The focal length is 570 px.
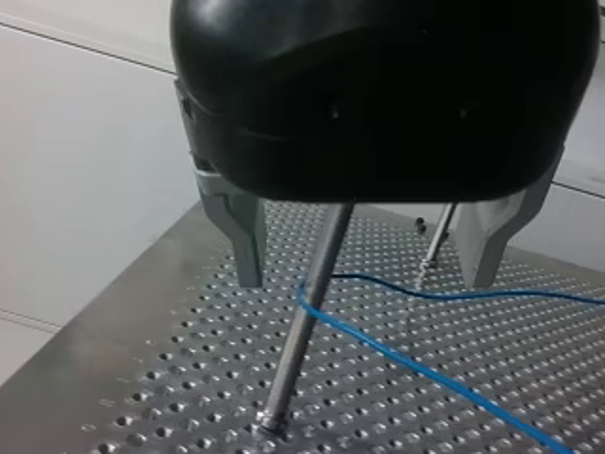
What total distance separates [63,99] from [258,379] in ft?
3.463

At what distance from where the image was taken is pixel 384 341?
423 mm

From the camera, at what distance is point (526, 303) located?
1.869ft

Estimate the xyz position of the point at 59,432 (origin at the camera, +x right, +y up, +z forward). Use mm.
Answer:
(-111, -94, 264)

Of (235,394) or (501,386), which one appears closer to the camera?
(235,394)

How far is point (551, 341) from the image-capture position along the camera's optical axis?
0.500m

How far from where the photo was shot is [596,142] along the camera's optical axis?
51.67 inches

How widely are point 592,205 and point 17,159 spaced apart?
123.2cm

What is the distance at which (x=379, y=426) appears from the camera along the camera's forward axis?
1.077 feet

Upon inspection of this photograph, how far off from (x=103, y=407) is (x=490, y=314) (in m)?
0.357

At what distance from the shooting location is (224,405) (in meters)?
0.310

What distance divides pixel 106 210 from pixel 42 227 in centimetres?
16.1

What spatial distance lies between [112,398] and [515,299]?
1.372ft

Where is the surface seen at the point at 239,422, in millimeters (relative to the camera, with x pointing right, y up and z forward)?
(-33, -103, 300)

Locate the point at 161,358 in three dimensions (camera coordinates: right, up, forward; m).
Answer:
(-0.082, -0.077, 0.338)

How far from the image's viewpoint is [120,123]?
1.222 meters

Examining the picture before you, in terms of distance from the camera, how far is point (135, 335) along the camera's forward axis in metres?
0.349

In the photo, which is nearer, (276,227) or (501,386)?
(501,386)

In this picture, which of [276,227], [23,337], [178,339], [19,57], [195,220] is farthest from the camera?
[23,337]

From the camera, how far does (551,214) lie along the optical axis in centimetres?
121.0

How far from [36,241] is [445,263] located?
104.9 centimetres

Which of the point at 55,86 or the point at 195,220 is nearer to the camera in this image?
the point at 195,220

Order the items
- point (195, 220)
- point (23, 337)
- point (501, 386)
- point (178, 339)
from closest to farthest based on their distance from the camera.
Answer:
point (178, 339)
point (501, 386)
point (195, 220)
point (23, 337)
